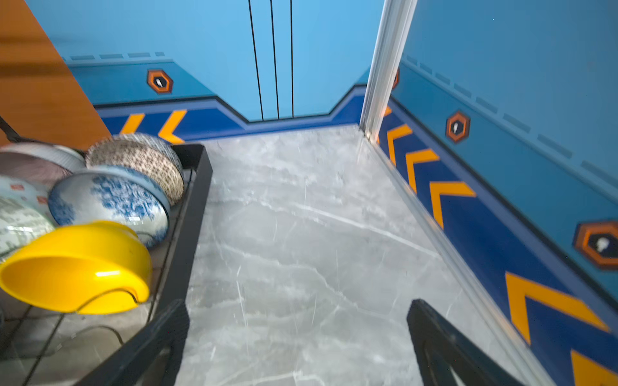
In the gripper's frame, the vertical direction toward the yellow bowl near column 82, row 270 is down.
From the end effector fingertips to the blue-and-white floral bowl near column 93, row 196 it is 32 cm.
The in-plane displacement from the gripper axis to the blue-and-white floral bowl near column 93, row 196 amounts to 26 cm left and 5 cm down.
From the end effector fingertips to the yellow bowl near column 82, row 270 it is 27 cm.
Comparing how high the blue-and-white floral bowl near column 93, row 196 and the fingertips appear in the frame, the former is higher.
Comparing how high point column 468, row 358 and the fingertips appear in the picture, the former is lower.
